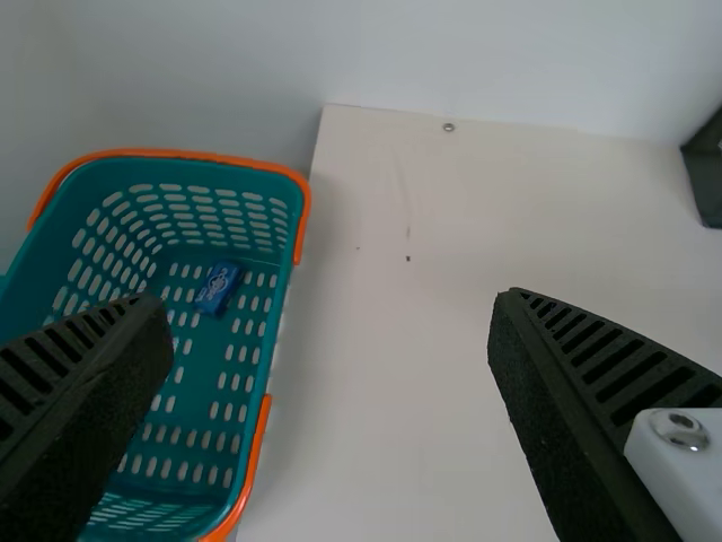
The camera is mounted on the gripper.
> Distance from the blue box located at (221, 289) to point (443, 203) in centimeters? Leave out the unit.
31.7
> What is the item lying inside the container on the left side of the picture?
It is a small blue box or packet with white markings.
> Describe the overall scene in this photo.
A teal basket with orange handles stands at the left, holding a small blue packet, next to a mostly bare white surface. The dark, ridged fingers of a gripper reach in from the lower left and lower right. Part of a dark object shows at the upper right edge.
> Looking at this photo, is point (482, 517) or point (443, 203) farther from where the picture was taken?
point (443, 203)
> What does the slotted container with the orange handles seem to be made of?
Plastic
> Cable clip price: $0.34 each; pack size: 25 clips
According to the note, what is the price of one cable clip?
One cable clip costs $0.34.
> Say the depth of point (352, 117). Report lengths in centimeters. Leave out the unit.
59.6
